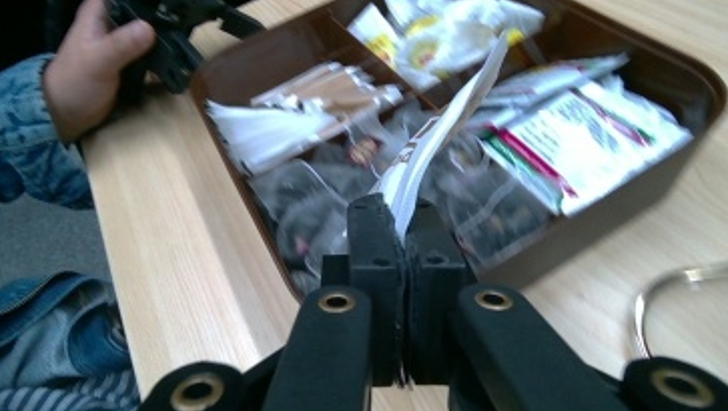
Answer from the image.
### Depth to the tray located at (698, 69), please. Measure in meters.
0.242 meters.

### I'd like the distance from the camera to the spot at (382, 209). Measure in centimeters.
10.0 centimeters.

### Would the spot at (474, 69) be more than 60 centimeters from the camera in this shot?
No.

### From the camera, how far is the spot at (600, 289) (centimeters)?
24.2 centimeters.

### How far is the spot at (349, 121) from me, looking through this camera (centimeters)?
27.0 centimeters.

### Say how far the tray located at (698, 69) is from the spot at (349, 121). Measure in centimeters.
19.6 centimeters.

